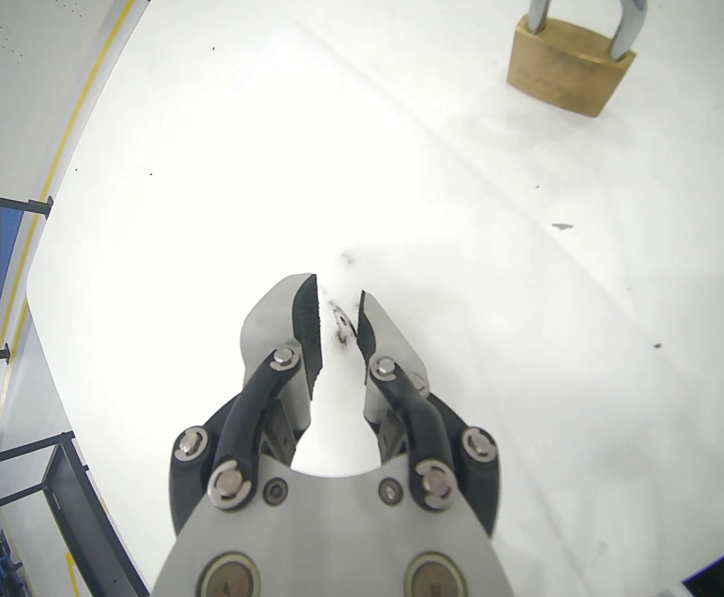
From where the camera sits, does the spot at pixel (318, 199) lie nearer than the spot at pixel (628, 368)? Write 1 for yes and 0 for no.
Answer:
0
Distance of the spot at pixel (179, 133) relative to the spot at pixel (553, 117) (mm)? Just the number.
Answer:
263
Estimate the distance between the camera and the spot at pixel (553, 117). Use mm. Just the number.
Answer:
118
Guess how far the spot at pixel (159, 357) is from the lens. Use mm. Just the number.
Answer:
230
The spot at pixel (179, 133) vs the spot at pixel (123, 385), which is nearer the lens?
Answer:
spot at pixel (179, 133)
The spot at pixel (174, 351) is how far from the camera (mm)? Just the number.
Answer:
222
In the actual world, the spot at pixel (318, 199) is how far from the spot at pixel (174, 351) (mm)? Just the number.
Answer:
172
